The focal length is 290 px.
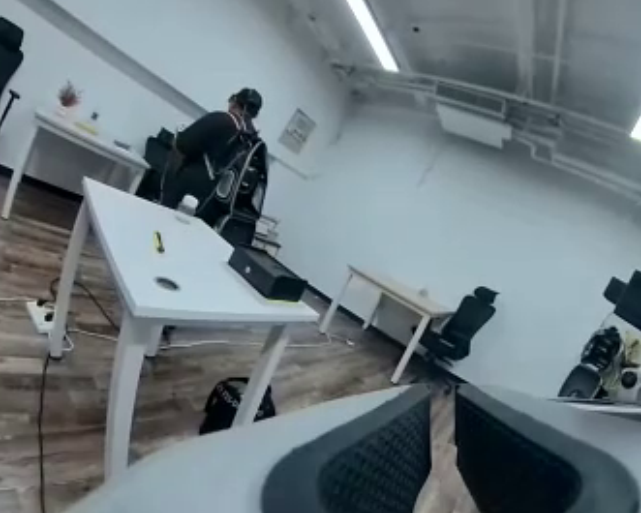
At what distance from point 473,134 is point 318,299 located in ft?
9.95

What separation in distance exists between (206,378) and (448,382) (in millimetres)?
2415

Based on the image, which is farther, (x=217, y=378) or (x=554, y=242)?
(x=554, y=242)

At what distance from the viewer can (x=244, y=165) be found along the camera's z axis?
1677mm

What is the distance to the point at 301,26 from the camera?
337.9 cm

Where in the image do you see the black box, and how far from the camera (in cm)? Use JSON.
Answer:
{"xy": [268, 271], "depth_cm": 93.3}

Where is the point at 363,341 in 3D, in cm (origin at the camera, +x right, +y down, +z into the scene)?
(44.3, 96.5, 326.8)

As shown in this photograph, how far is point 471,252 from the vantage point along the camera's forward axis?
311.0 cm

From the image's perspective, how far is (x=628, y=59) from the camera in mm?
1269

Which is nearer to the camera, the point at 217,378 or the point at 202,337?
the point at 217,378

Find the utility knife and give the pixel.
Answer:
[157, 241]

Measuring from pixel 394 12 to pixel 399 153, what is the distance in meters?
1.88

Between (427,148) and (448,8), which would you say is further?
(427,148)

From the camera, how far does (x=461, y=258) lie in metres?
3.17

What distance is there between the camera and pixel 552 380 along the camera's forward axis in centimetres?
232.3

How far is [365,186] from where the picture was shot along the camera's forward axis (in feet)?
13.75

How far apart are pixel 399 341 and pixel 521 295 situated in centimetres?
158.0

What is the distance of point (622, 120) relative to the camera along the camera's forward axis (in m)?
1.84

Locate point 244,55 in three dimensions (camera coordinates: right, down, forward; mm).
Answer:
(-1053, -2325, 3235)
